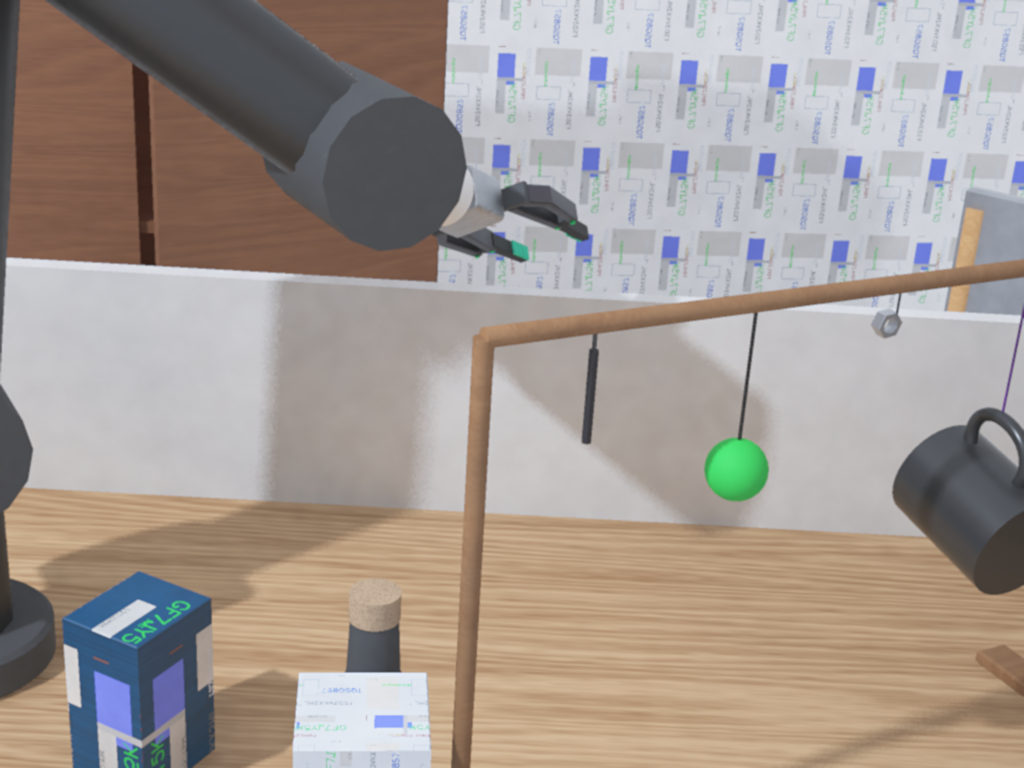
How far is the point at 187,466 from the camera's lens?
1.422 meters

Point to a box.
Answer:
(140, 676)

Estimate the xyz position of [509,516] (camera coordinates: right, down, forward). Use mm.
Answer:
(-2, 127, 1435)

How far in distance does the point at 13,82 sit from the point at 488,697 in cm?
57.0

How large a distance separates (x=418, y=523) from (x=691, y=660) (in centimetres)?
31.5

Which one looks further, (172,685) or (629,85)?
(629,85)

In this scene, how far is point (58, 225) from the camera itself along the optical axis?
1875 mm

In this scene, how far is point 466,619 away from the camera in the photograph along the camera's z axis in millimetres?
871

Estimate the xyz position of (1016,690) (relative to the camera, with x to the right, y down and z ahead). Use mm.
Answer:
(408, 248, 1208)

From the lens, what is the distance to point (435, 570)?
1334 millimetres

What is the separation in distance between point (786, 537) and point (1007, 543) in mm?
428

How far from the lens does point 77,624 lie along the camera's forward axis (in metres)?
0.993

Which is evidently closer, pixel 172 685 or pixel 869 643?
pixel 172 685

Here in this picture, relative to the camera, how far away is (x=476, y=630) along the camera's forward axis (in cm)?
87.7

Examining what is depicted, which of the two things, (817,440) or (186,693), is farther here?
(817,440)

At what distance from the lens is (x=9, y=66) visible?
997 mm

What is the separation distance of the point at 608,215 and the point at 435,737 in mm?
2422

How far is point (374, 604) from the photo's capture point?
0.844 metres
